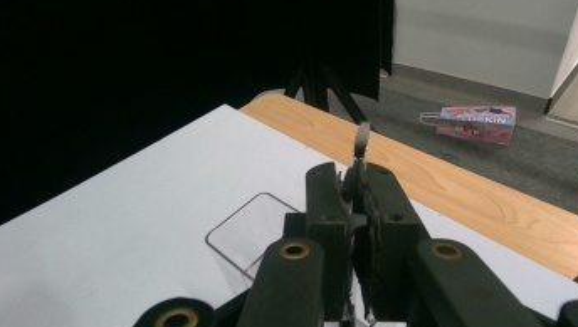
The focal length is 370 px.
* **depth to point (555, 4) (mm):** 1269
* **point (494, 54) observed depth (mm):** 1507
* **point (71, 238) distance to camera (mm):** 432
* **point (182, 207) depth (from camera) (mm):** 444
